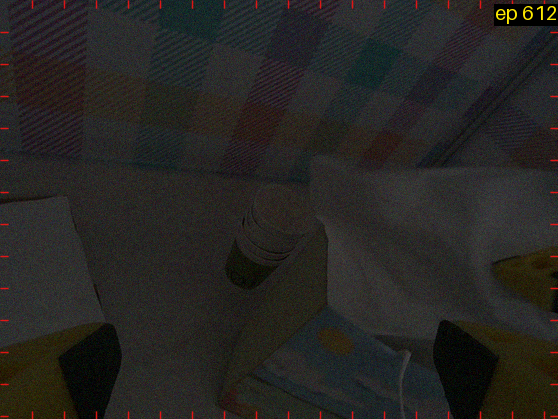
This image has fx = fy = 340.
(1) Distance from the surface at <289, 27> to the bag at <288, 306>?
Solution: Around 45.4 cm
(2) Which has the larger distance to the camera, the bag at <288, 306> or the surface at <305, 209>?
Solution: The surface at <305, 209>
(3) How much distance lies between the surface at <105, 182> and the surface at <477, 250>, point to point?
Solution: Around 56.0 cm
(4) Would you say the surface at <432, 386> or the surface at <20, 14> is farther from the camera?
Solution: The surface at <20, 14>
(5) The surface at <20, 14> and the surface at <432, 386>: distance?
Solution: Around 61.9 cm
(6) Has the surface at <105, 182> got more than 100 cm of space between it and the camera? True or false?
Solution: False
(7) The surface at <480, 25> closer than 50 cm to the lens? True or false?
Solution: False
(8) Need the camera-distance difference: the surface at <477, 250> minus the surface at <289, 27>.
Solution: Around -31.4 cm
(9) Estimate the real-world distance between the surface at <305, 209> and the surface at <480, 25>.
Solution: Around 54.4 cm
